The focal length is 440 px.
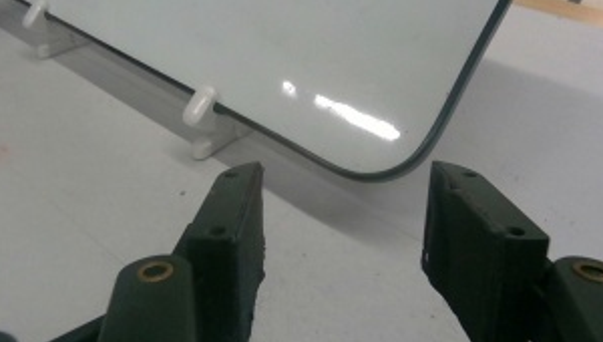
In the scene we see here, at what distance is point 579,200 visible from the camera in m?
0.223

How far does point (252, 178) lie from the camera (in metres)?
0.096

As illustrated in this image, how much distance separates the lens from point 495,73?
0.309 metres

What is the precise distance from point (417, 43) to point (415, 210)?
0.080 meters

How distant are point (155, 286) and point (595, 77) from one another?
0.345 metres

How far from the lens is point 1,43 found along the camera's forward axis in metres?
0.333

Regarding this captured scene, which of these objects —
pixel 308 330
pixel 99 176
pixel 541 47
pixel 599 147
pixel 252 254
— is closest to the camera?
pixel 252 254

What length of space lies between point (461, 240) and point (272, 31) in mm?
168

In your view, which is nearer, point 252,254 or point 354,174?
point 252,254

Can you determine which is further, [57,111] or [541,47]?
[541,47]

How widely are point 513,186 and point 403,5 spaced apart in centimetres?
11.2

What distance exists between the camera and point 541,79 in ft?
1.000

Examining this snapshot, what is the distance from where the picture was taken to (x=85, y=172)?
9.24 inches

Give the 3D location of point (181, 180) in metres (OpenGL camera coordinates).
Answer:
(-0.063, -0.005, -0.231)

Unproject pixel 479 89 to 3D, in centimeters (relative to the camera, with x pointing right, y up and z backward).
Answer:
(12.1, 5.5, -29.5)

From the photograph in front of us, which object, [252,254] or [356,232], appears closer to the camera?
[252,254]

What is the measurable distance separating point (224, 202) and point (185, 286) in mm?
22

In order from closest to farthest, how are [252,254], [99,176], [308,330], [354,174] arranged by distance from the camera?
[252,254] < [308,330] < [354,174] < [99,176]

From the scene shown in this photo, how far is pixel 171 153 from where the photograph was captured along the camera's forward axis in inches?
9.68

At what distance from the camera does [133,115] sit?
0.270 meters

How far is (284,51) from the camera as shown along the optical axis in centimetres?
21.8

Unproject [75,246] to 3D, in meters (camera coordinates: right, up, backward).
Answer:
(-0.103, -0.034, -0.200)

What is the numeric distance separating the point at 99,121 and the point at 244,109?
0.342 feet
